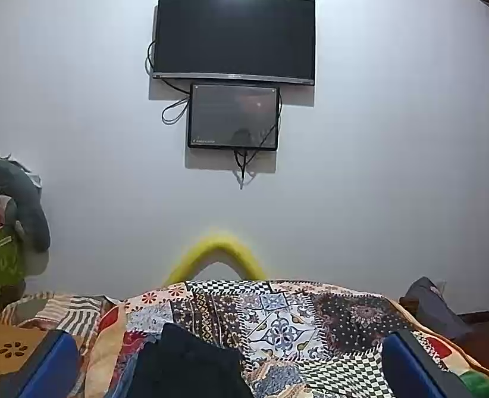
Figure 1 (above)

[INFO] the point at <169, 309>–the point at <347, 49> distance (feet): 5
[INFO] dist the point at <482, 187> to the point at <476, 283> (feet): 2
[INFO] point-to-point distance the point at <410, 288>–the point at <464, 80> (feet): 4
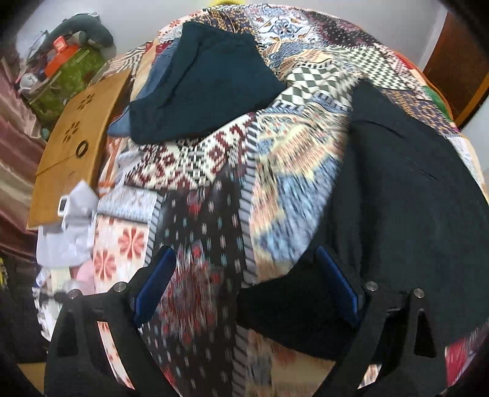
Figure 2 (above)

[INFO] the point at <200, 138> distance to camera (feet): 1
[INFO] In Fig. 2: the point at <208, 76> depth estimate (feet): 1
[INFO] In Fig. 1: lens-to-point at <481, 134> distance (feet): 6
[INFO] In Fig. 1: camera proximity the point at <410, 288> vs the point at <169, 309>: point at <169, 309>
